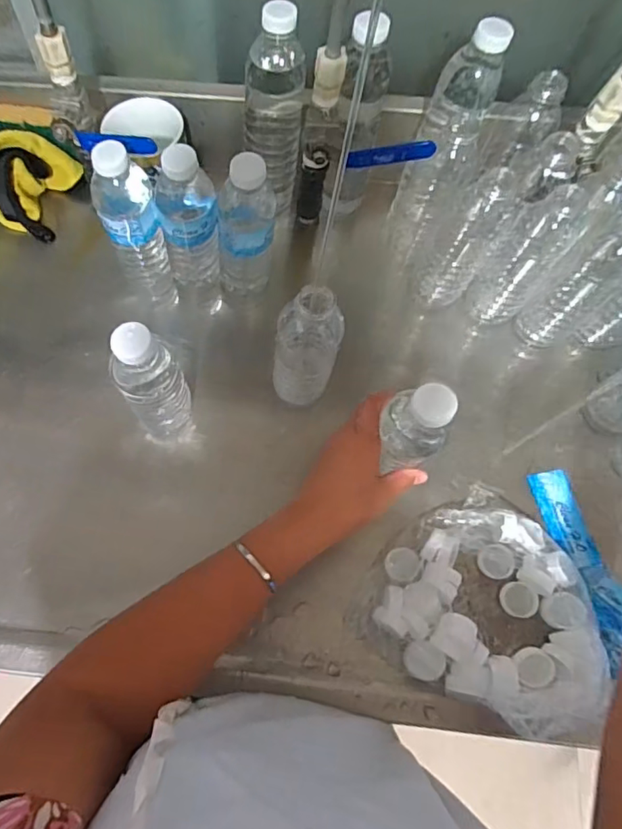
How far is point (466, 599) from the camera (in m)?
0.462
